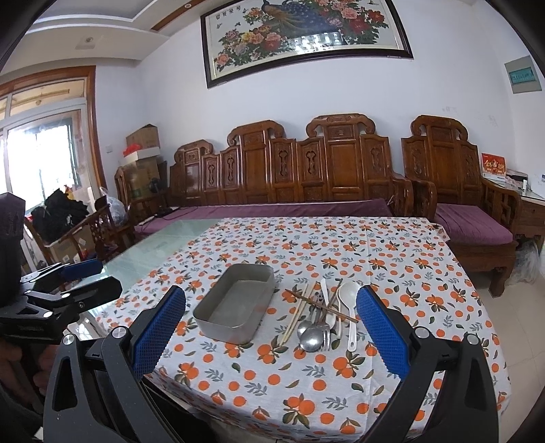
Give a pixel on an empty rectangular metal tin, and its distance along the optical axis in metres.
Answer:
[235, 302], 0.479 metres

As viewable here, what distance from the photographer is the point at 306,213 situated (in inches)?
52.28

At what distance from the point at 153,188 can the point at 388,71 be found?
236.1 cm

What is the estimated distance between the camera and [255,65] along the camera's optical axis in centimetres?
138.1

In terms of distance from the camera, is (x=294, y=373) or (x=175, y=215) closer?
(x=294, y=373)

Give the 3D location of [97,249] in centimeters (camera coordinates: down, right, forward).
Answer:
(13.4, -116.0, 104.3)

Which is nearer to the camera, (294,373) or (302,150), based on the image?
(294,373)

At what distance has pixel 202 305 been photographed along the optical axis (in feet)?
1.35

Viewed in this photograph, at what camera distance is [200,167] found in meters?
1.91

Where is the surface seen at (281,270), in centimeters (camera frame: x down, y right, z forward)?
(11.4, 2.8, 58.3)

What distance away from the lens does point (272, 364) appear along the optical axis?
0.31 meters

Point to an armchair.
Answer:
[460,191]

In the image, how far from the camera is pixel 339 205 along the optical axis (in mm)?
1346

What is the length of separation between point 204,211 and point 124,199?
38.87 inches

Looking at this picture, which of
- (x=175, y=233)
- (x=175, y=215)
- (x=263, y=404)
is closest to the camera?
(x=263, y=404)

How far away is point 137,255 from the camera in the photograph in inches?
31.96

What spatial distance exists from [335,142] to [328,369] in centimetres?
147.6

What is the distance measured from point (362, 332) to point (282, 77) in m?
1.78

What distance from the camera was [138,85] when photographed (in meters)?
1.85
